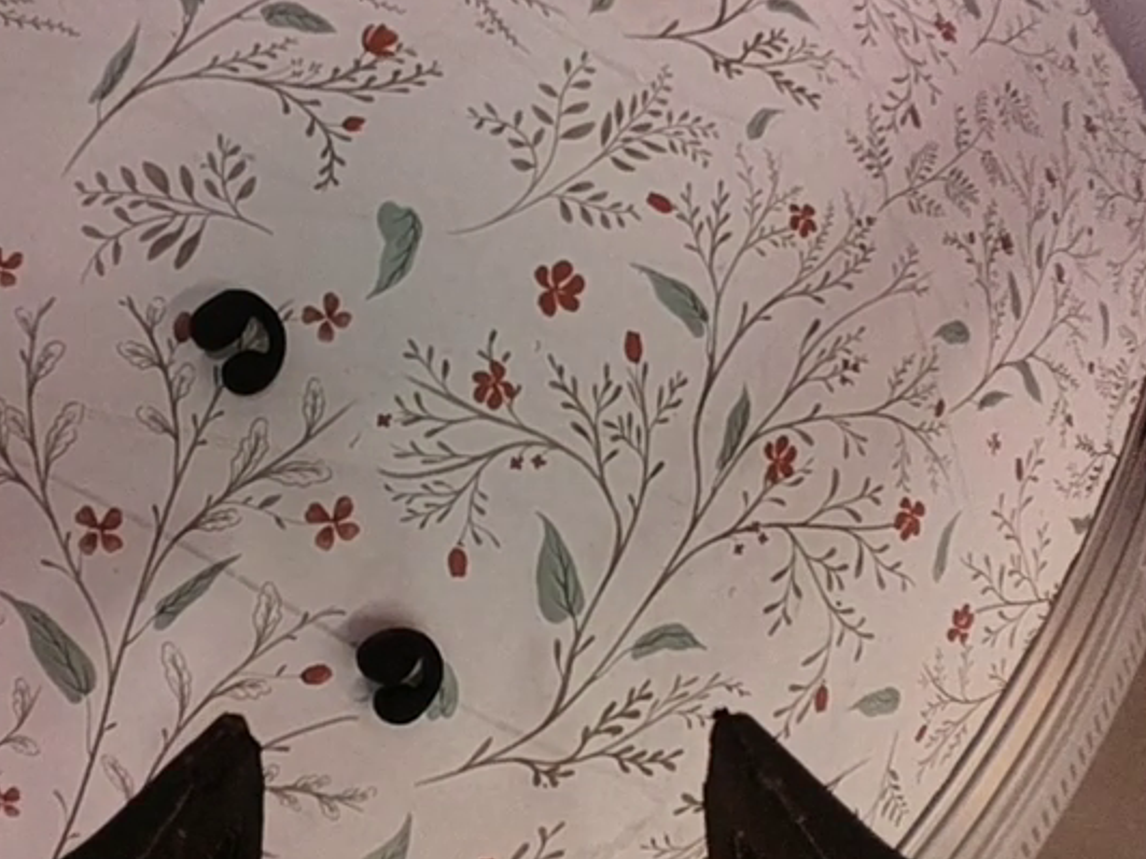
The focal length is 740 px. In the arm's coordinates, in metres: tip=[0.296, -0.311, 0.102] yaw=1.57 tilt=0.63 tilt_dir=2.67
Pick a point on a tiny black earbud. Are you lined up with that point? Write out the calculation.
Tiny black earbud: pixel (399, 659)
Spot straight below the gripper: (369, 614)
Offset right in the image ~ 0.006 m
Offset up in the image ~ -0.010 m
Image right, in the arm's axes = (cos(yaw), sin(yaw)) = (cos(1.57), sin(1.57)) = (0.001, 1.000)
Image up, in the arm's axes = (-sin(yaw), cos(yaw)) = (-1.000, 0.001)
Move = offset right * image right + offset up * image up = 0.006 * (0.001, 1.000) + (-0.010) * (-1.000, 0.001) = (0.010, 0.006) m
New position = tip + move = (0.296, -0.311) + (0.010, 0.006) = (0.306, -0.305) m
Length of the move = sqrt(0.010**2 + 0.006**2) = 0.012 m
Lined up (within 0.02 m)? 0.012 < 0.02, so yes
